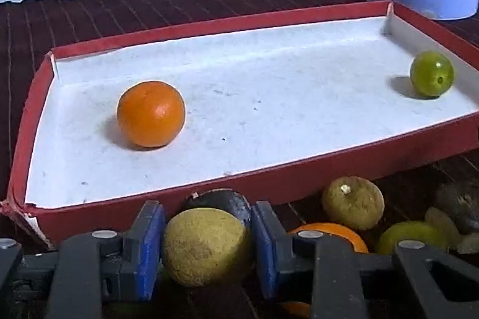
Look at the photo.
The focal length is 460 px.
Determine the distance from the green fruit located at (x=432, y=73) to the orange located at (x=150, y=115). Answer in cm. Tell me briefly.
Best guess: 19.7 cm.
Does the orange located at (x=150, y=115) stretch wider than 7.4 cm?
No.
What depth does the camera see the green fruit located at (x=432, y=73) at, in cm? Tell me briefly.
Estimated at 30.1 cm.
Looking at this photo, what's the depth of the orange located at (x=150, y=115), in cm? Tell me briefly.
Close to 27.4 cm.
